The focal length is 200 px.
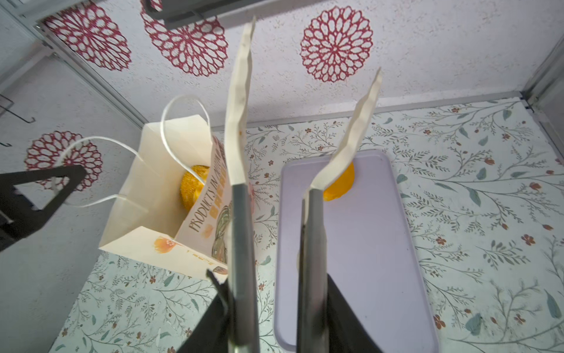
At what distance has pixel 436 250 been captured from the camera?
0.37m

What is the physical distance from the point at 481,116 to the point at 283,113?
0.52 m

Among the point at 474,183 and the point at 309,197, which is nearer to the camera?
the point at 309,197

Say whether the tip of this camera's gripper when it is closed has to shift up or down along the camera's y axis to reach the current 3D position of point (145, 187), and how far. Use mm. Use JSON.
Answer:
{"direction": "up", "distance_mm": 27}

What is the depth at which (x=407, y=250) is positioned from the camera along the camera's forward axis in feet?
1.24

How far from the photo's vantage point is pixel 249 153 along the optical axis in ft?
2.03

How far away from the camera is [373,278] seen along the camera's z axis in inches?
14.53

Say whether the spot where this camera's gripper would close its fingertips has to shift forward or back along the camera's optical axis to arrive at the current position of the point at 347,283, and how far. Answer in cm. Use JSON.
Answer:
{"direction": "forward", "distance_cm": 28.3}

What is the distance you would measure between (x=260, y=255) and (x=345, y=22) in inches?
20.63

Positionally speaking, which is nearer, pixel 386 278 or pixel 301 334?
pixel 301 334

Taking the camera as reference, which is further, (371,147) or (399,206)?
(371,147)

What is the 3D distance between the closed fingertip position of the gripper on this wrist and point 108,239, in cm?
26.5

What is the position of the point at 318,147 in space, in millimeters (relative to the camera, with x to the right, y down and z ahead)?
(107, -64, 556)

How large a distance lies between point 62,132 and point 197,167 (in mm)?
486

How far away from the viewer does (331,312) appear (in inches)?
2.84

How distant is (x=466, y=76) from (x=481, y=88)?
0.06 metres

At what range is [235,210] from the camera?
0.08m

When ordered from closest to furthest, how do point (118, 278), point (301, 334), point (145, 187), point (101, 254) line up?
point (301, 334) → point (145, 187) → point (118, 278) → point (101, 254)

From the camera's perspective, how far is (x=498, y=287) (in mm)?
320

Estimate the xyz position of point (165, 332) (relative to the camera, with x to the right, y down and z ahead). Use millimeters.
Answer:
(-250, 327, 430)

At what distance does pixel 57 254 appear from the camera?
1.824 ft

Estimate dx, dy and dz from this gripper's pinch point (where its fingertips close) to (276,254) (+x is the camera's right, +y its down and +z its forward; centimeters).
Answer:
(-0.7, 12.0, 34.1)

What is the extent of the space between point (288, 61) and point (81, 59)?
0.63m

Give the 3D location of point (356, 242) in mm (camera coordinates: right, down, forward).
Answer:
(158, 136, 407)

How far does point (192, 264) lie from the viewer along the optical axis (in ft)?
1.16

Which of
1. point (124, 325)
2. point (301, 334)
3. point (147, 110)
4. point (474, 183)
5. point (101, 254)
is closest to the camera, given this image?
point (301, 334)
